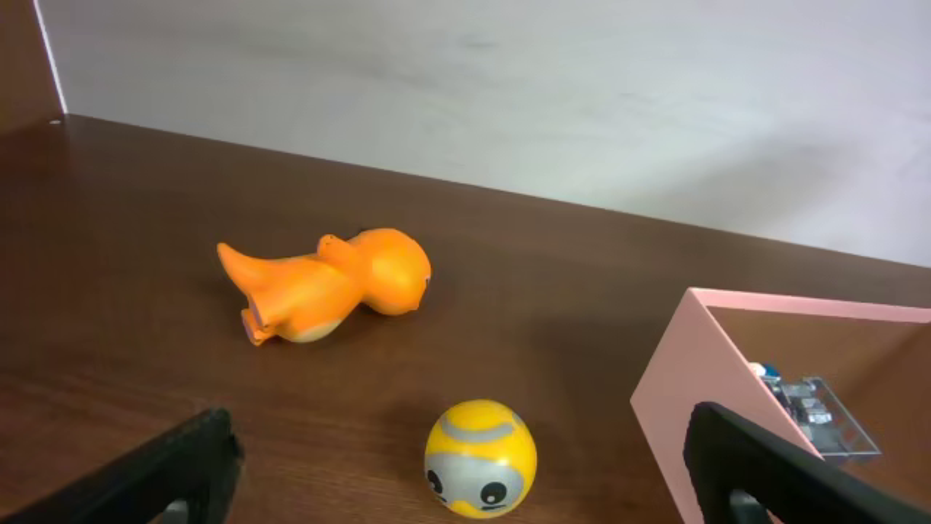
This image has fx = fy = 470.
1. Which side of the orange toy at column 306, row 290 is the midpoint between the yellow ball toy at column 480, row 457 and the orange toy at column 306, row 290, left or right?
Right.
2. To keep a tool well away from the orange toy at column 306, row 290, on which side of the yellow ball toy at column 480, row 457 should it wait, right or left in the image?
Right.
